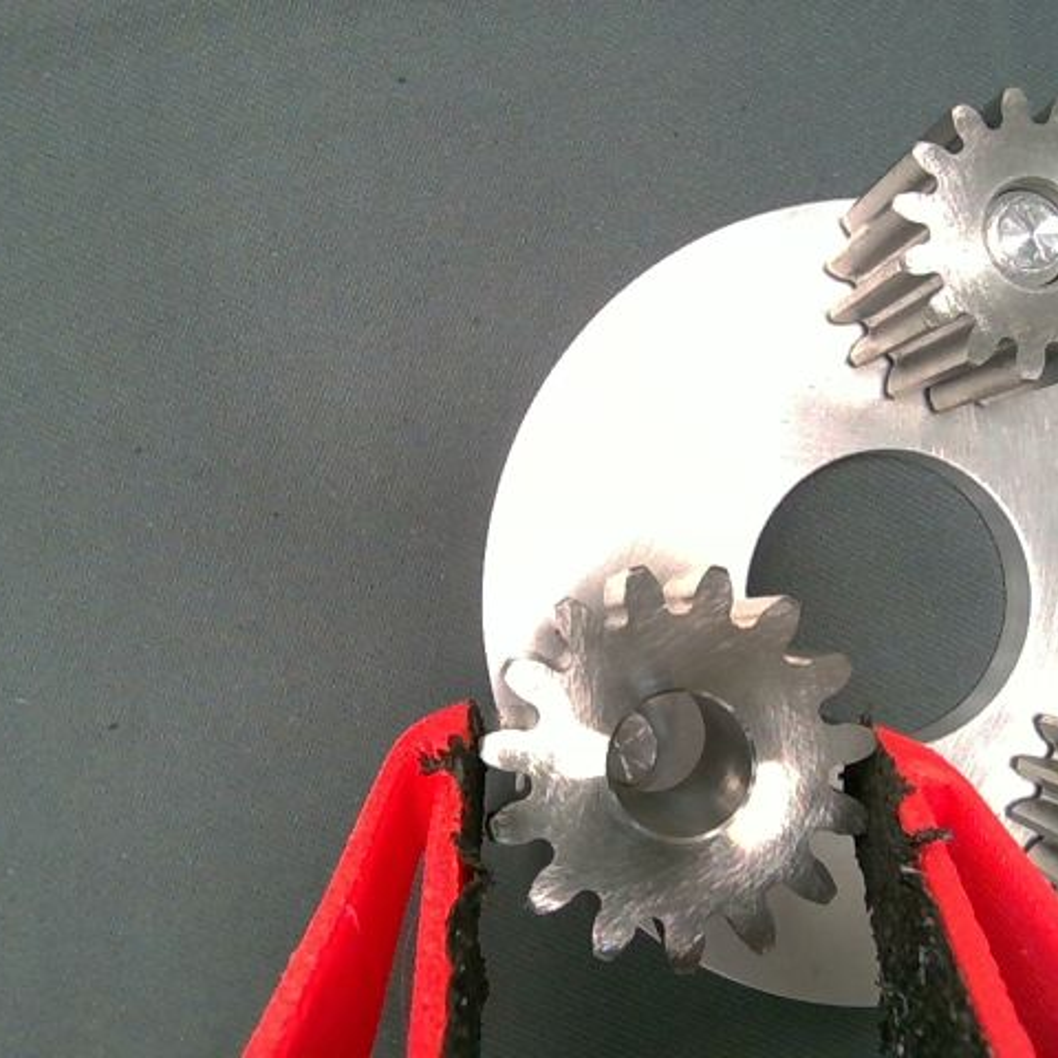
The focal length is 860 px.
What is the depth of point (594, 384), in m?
0.144
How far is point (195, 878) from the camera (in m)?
0.143
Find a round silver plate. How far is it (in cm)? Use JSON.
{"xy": [708, 391], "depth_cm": 14.6}
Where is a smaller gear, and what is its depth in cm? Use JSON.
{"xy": [992, 265], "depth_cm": 12.3}
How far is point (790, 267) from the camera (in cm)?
14.7
